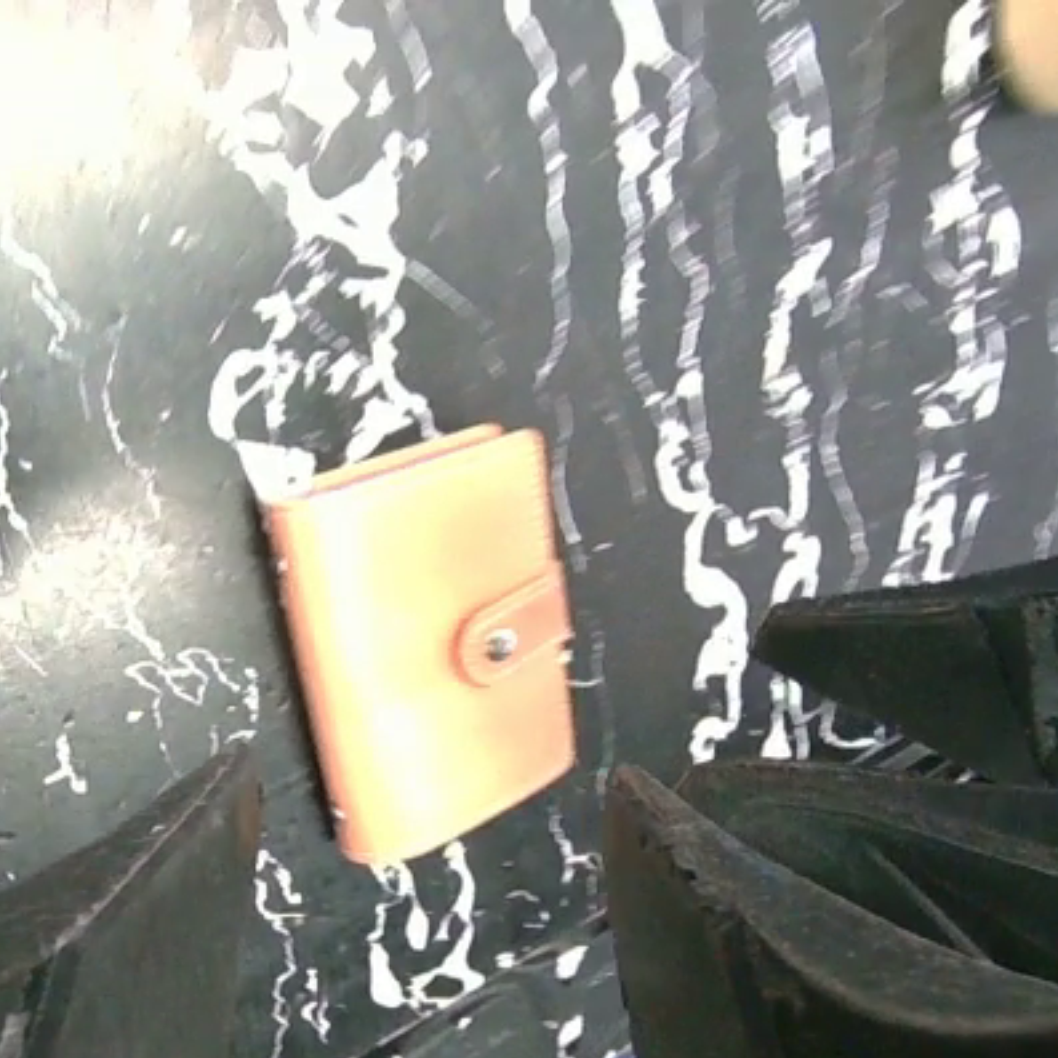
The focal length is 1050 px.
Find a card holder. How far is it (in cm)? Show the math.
Location: (425, 606)
Opposite edges: (398, 451), (478, 824)
Apparent size = √((478 - 398)² + (824 - 451)²) = 381 px
True size ≈ 10.6 cm
Depth = focal length · true size / apparent size = 1050 · 10.6 / 381 = 29.2 cm
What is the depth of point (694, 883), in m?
0.10
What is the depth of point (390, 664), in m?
0.27
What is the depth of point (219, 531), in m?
0.25
